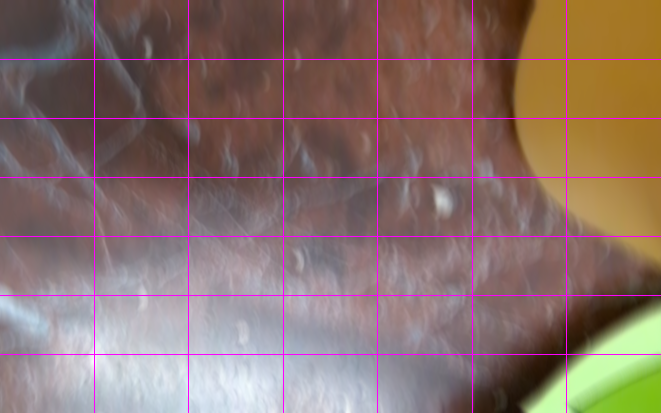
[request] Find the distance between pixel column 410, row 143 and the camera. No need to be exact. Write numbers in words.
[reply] six inches
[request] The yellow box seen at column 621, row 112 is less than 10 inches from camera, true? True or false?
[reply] true
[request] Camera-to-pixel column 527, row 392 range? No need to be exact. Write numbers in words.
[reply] seven inches
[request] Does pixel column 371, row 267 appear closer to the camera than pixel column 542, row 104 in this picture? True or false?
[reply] false
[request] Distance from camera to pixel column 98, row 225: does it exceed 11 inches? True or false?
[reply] false
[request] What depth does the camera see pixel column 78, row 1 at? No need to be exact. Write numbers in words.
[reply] five inches
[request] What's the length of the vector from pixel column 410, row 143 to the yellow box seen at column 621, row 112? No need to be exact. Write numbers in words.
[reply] two inches
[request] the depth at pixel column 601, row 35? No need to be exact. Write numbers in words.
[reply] five inches
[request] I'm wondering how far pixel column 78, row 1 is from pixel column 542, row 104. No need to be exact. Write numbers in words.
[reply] four inches
